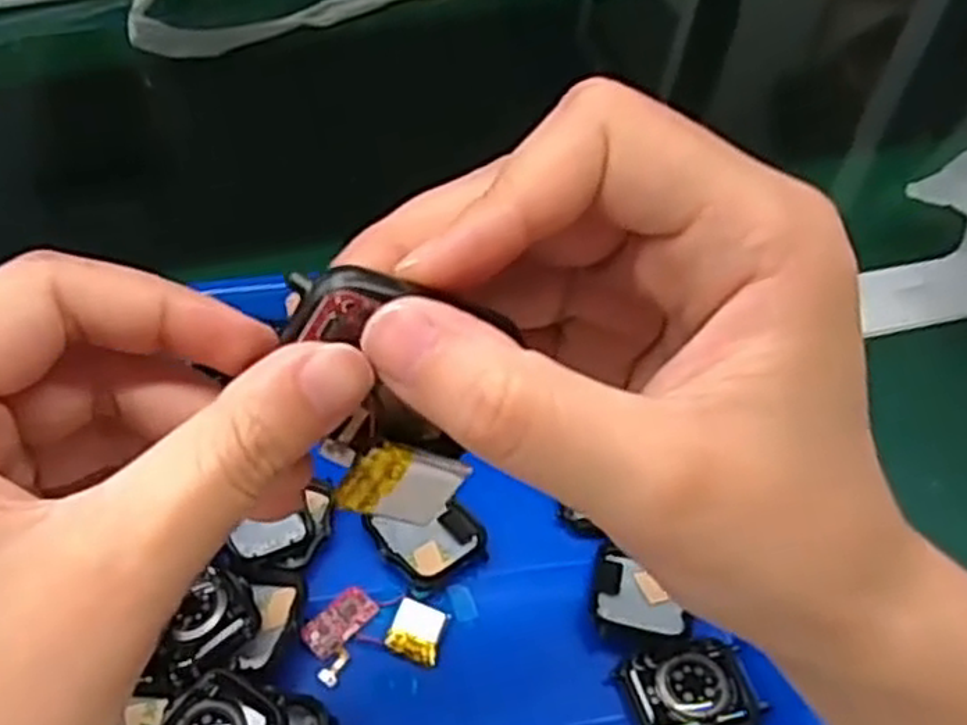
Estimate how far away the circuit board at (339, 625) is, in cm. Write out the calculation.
Endpoints: (310, 651), (367, 594)
Real size ≈ 3.0 cm
Size in the image = √((367 − 310)² + (651 − 594)²) = 81 px
Focal length ≈ 950 px
Distance from the camera = focal length × real size / size in the image = 950 × 3.0 / 81 = 35.2 cm
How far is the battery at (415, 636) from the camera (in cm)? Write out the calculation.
Endpoints: (429, 605), (406, 659)
Real size ≈ 2.2 cm
Size in the image = √((429 − 406)² + (659 − 605)²) = 59 px
Distance from the camera = focal length × real size / size in the image = 950 × 2.2 / 59 = 35.4 cm
